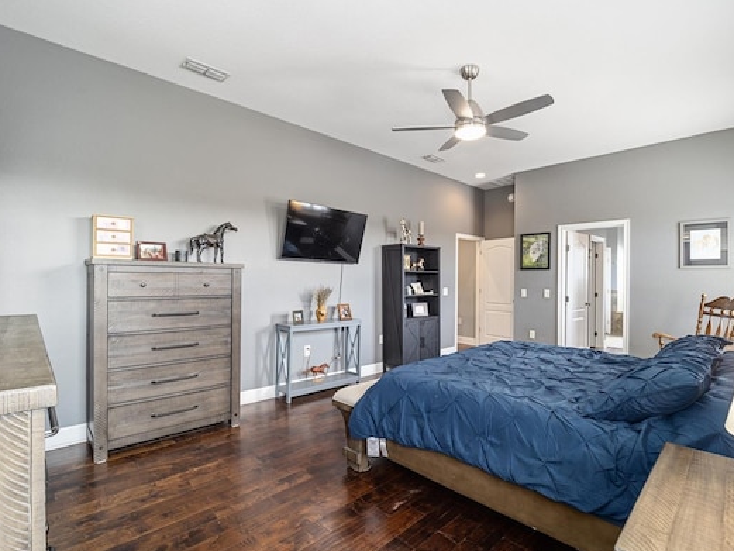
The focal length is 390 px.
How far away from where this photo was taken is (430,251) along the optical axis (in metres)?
5.65

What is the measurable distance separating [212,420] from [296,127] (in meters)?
3.07

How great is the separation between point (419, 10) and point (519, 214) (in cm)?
404

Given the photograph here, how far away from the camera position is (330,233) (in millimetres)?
4538

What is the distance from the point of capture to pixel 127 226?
3.20 m

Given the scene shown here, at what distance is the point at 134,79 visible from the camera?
336 centimetres

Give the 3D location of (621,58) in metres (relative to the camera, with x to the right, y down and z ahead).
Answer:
(1.91, -1.62, 2.87)

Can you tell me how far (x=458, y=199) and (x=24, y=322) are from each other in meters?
5.79

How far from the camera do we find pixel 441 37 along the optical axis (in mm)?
2701

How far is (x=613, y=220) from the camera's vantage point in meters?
4.92

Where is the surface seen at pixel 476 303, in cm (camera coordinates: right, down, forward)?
(208, 53, 722)

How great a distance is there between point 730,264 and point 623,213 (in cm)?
124

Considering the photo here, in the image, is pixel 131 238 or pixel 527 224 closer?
pixel 131 238

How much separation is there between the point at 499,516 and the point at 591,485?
67 centimetres

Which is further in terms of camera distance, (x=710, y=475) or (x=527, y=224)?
(x=527, y=224)

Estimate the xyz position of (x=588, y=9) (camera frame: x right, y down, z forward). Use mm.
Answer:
(1370, -1640, 2383)

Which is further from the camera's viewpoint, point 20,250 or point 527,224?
point 527,224

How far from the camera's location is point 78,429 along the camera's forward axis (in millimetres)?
3052

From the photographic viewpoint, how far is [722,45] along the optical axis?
8.77 feet

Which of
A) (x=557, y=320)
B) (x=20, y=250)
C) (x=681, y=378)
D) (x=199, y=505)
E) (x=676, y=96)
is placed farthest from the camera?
(x=557, y=320)

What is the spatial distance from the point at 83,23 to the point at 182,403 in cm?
274

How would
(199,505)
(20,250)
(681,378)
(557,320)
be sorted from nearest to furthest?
(681,378) → (199,505) → (20,250) → (557,320)

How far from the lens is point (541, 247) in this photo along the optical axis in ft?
18.4
